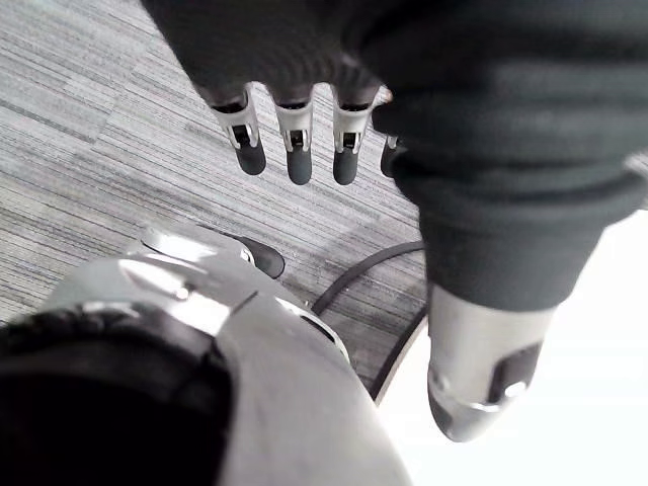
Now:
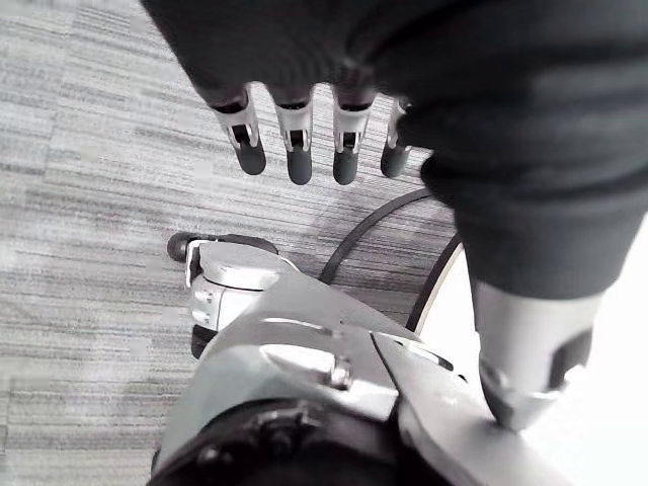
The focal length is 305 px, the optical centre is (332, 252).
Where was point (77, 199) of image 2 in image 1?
[116, 172]
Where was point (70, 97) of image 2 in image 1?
[137, 85]
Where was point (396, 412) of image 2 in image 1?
moved
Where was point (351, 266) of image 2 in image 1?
[351, 297]
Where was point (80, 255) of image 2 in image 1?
[101, 223]
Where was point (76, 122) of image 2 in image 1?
[137, 106]
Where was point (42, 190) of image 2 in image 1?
[87, 156]
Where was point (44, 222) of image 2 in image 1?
[79, 185]
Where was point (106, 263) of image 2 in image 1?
[123, 236]
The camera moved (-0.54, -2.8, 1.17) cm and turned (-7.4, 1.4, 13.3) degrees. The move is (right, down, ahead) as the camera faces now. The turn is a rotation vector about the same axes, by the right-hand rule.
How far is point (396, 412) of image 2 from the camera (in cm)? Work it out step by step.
In image 1: it moved, so can't triangulate
Depth by eye ≈ 7.2 cm
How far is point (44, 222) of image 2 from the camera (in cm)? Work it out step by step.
In image 1: (79, 185)
Lens distortion: small
With the camera's turn undone = (79, 185) rotated by (7.4, -1.4, -13.3) degrees = (46, 206)
Shift in y = 206 − 222 = -16 px
Pixels from centre = 206 − 252 = -46 px
Depth = (focal length × move down − pixels from centre × move ahead) / shift = (305 × (-2.8) − (-46) × 1.17) / (-16) = (-854 − (-53.82)) / (-16) = -800.18 / (-16) = 50.0 cm
